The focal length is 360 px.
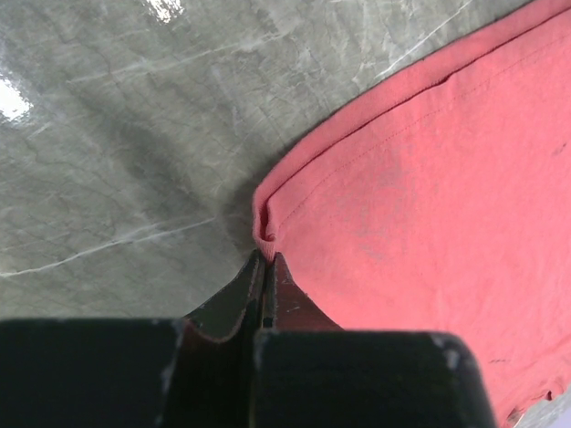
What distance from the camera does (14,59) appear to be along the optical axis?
0.110m

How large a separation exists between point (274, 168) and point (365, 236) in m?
0.080

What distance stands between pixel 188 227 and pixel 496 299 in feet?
0.997

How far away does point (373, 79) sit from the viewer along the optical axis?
17.0 cm

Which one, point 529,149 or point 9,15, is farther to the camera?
point 529,149

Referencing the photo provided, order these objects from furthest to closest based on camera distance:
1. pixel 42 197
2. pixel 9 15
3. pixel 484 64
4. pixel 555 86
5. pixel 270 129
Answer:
pixel 555 86
pixel 484 64
pixel 270 129
pixel 42 197
pixel 9 15

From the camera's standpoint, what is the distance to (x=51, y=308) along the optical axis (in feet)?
0.501

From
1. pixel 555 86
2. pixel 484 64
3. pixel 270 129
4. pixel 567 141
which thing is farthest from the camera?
pixel 567 141

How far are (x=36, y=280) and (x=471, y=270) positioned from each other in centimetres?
29.0

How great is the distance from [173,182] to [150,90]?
0.038m

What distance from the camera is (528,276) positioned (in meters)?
0.339

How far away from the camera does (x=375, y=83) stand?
0.171 meters

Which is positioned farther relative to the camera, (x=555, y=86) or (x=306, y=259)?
(x=555, y=86)

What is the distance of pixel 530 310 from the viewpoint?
1.241 feet

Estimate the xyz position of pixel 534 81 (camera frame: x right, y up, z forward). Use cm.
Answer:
(15.2, 8.0, 21.5)

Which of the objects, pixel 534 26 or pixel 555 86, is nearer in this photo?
pixel 534 26

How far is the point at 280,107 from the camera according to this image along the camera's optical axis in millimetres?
156

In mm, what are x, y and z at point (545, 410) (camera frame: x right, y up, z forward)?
(482, -364, 655)

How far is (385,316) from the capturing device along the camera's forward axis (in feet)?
0.865

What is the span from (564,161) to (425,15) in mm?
190

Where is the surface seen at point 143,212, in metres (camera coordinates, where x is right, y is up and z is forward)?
(-0.060, 0.001, 0.151)

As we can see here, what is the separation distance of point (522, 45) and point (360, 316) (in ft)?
0.625

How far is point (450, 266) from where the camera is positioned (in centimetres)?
27.0
